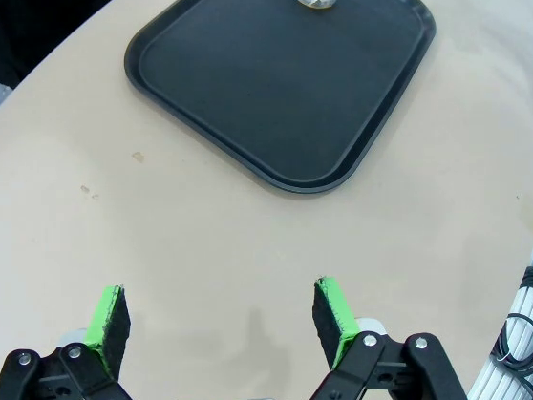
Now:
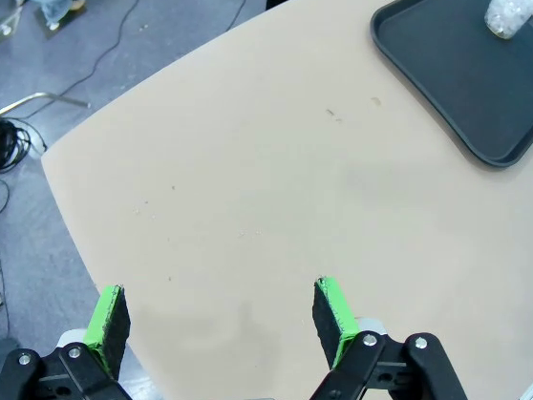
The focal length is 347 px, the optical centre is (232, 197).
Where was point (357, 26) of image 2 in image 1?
[114, 67]
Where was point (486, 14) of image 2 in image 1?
out of view
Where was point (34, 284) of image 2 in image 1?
out of view
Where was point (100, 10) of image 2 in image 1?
out of view
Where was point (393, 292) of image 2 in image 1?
[202, 390]
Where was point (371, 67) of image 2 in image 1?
[131, 113]
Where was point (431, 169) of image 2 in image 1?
[221, 226]
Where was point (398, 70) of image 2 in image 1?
[167, 104]
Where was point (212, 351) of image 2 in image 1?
out of view
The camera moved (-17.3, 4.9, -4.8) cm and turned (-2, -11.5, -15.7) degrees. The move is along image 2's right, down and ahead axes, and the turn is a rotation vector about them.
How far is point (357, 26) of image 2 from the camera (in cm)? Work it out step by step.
Match in image 1: (114, 67)
Lens distortion: too large to triangulate
Estimated depth ≈ 39.5 cm
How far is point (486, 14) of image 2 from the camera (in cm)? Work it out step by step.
Match in image 1: out of view, so can't triangulate
Estimated depth ≈ 36.3 cm
